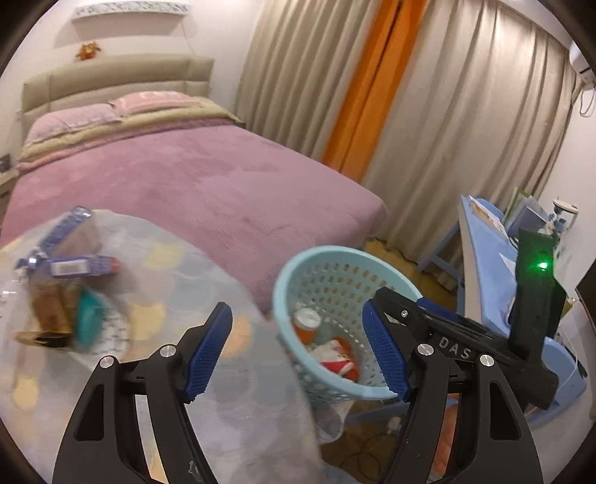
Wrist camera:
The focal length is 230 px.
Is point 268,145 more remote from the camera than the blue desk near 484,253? Yes
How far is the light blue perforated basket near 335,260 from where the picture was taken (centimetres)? 40.4 cm
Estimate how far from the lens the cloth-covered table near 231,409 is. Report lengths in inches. 6.1 in
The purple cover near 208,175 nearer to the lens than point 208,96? Yes
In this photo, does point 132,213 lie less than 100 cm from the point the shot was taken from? Yes
